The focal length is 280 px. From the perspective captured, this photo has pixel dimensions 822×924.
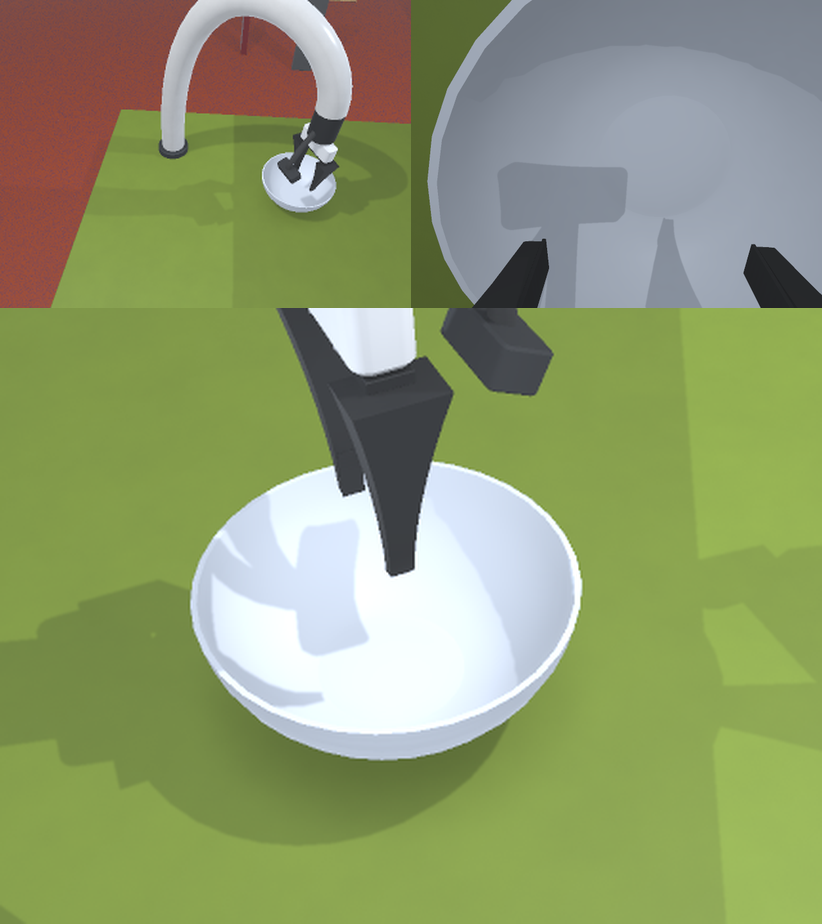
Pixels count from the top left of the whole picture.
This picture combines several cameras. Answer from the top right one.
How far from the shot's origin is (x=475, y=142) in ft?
0.347

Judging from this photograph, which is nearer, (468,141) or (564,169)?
(468,141)

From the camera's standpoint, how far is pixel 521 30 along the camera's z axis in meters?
0.084

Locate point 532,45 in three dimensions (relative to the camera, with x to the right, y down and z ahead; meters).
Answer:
(-0.029, -0.037, 0.096)

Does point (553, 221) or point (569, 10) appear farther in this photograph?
point (553, 221)

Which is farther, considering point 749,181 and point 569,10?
point 749,181

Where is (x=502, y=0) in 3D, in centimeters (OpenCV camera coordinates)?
(-5.4, -7.3, 13.1)

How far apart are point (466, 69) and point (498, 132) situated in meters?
0.040

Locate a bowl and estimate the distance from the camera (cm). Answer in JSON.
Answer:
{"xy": [634, 149], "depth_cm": 15.9}

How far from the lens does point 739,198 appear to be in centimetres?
17.0

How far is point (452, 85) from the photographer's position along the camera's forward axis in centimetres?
8.0

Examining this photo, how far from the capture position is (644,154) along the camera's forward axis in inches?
6.31

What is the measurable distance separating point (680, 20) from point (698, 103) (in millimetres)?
49

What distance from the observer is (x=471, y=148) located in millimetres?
105

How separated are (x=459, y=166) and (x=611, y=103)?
3.05 inches

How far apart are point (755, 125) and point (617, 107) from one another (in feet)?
0.249

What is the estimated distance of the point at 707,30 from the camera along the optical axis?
119 mm

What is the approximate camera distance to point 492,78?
93 millimetres
